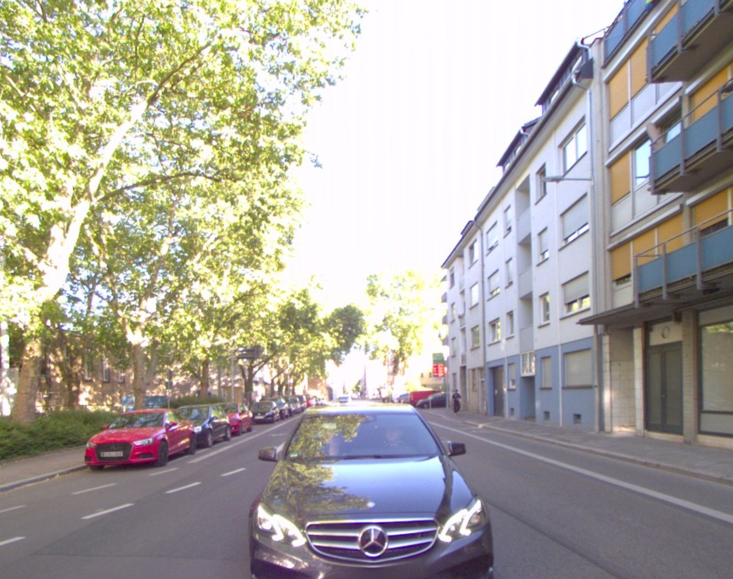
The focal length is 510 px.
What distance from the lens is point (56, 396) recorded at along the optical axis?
1578 inches

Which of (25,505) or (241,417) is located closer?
(25,505)

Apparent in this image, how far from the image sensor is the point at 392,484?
13.2 feet

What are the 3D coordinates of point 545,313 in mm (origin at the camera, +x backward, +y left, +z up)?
(-23734, -7937, -1275)

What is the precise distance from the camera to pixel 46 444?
44.5 feet

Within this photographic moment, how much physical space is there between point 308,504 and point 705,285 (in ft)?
34.4

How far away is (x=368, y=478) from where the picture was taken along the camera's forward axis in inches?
168

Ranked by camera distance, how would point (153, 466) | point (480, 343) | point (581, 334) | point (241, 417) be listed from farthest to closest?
point (480, 343), point (241, 417), point (581, 334), point (153, 466)

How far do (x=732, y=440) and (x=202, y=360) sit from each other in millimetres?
28687

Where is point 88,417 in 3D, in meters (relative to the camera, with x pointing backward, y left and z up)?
(-18.08, 10.41, -4.74)

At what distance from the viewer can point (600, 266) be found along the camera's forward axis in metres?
18.4

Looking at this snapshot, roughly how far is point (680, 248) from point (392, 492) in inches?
530

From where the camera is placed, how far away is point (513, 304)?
2780cm

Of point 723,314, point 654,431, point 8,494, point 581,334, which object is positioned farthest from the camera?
point 581,334

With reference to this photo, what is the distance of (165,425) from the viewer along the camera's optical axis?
41.5ft

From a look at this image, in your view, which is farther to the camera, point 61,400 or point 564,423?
point 61,400

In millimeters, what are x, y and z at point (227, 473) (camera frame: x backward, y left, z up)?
(-10888, 3168, -4147)

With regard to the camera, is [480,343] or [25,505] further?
[480,343]

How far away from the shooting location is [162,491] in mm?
8956

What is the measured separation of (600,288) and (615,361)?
258 cm

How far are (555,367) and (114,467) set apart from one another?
1752cm

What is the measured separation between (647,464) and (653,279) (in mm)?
4409

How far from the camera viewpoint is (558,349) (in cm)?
2155
